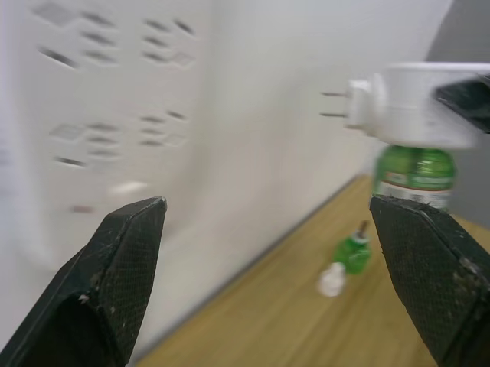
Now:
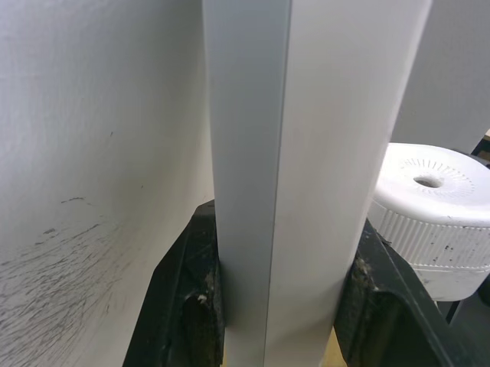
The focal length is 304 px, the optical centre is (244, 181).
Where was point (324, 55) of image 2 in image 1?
out of view
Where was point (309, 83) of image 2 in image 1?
out of view
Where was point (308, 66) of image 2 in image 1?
out of view
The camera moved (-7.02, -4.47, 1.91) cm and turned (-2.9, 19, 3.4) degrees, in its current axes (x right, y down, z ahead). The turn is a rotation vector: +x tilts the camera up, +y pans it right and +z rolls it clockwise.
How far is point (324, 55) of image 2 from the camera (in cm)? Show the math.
Same point in image 1: out of view, so can't triangulate
Depth ≈ 4.6 cm
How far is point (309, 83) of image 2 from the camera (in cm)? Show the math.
Same point in image 1: out of view, so can't triangulate
Depth ≈ 4.8 cm
